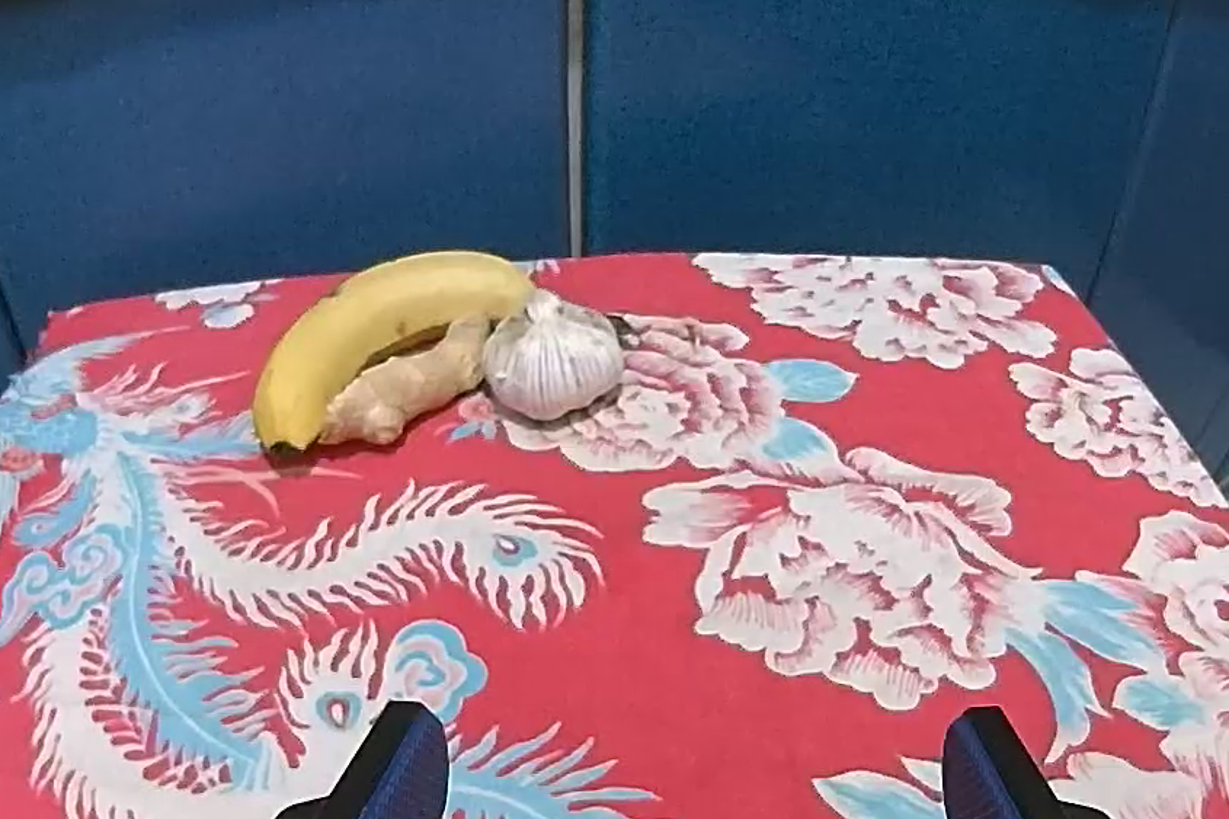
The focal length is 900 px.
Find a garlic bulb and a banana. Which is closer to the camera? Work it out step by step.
Garlic bulb: pixel (549, 358), depth ≈ 33.1 cm
Banana: pixel (403, 298), depth ≈ 36.5 cm
Compare the depths: 33.1 < 36.5
Answer: garlic bulb
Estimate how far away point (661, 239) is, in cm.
58.0
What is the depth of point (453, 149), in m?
0.490
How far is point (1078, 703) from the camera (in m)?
0.263
